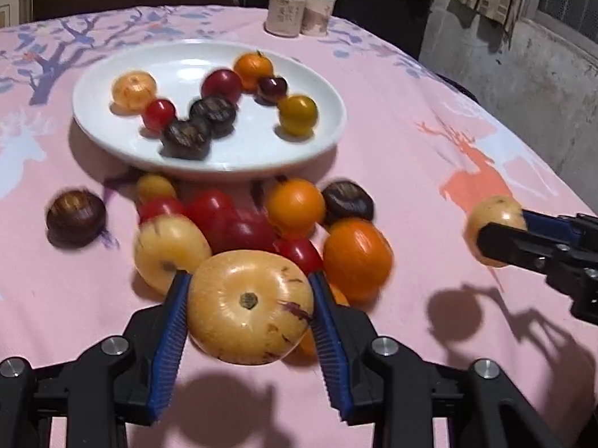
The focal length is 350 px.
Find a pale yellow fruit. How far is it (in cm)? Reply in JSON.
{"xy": [249, 313], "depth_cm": 10.0}
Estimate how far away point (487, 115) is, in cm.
45.0
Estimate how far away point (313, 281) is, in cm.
11.1
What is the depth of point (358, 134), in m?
0.35
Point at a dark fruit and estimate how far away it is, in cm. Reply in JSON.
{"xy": [77, 217], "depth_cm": 20.0}
